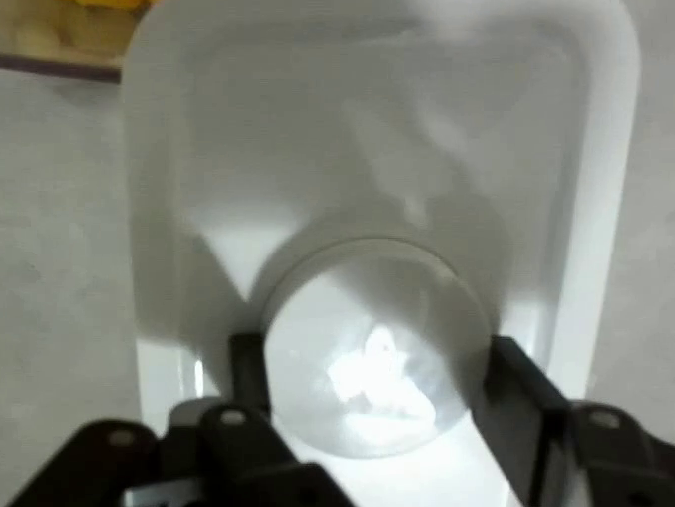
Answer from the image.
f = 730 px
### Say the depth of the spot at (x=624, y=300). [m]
0.445m

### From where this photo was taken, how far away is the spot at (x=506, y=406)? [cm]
15.5cm

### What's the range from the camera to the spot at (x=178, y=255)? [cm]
15.6cm

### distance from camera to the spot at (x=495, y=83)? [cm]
15.6cm

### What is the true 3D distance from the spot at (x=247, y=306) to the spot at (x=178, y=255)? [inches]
0.8in

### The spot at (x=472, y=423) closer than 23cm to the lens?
yes

